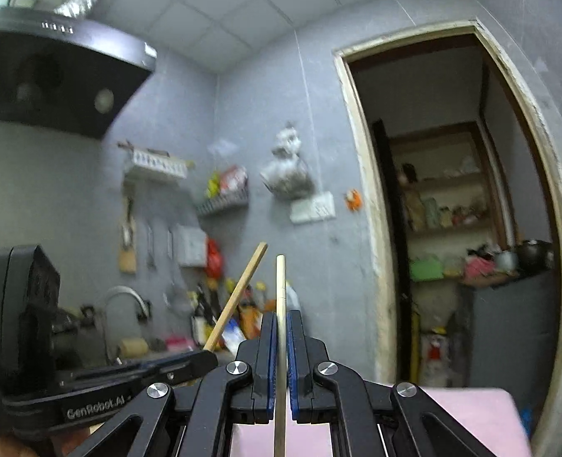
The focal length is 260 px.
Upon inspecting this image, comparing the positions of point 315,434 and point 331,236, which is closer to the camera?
point 315,434

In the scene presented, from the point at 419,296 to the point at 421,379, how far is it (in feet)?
2.214

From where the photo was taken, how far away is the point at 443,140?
179.7 cm

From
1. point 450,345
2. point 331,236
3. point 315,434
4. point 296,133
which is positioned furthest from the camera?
point 450,345

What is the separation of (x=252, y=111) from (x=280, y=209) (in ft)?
1.855

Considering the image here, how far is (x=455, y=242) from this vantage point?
1.702 meters

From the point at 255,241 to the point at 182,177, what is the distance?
0.412 metres

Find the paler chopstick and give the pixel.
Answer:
(280, 290)

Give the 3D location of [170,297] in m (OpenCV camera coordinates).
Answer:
(-0.457, 0.277, 0.956)

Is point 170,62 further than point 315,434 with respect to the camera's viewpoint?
Yes

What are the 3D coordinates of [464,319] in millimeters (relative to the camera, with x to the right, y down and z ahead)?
(953, 444, 1006)

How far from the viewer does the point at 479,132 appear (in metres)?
1.512

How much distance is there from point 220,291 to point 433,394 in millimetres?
957

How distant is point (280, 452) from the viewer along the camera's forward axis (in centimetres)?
7.8

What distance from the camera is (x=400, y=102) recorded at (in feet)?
5.954

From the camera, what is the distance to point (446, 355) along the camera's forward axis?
4.172 feet

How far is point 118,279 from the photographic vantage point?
79.4 cm

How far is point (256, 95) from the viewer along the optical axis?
47.34 inches
